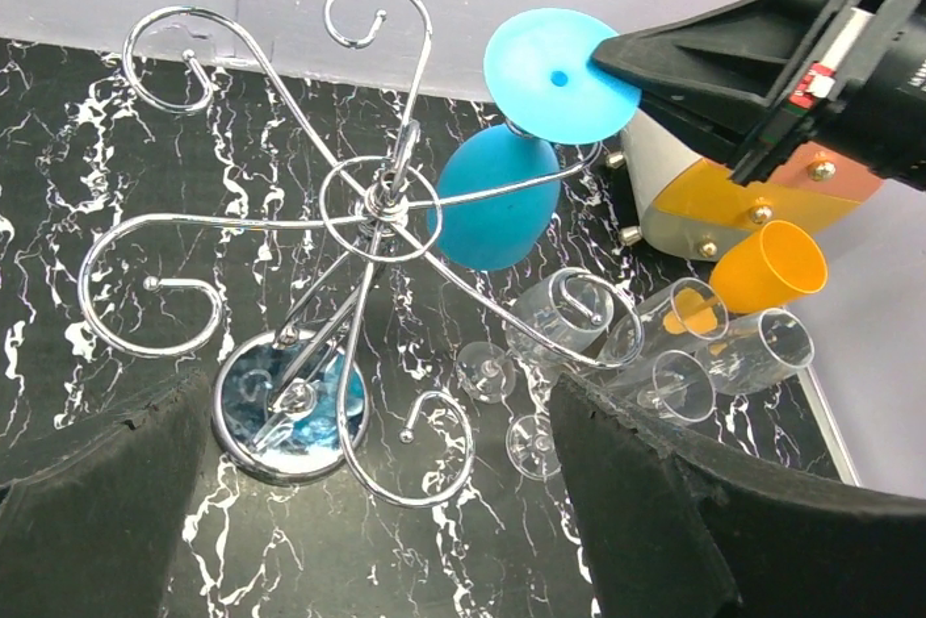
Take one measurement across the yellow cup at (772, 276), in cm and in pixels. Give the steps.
Physical size ≈ 7.3 cm
Endpoints: (746, 239), (789, 300)
Size in pixels = √((789 - 746)² + (300 - 239)²) = 75 px
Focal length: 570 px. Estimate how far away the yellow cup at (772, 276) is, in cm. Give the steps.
Distance from the camera = focal length × physical size / size in pixels = 570 × 7.3 / 75 = 55.5 cm
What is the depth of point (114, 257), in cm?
54.0
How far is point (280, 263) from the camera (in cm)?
58.7
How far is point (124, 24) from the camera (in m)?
0.62
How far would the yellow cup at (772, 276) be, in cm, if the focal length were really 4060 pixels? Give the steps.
Distance from the camera = focal length × physical size / size in pixels = 4060 × 7.3 / 75 = 395.2 cm
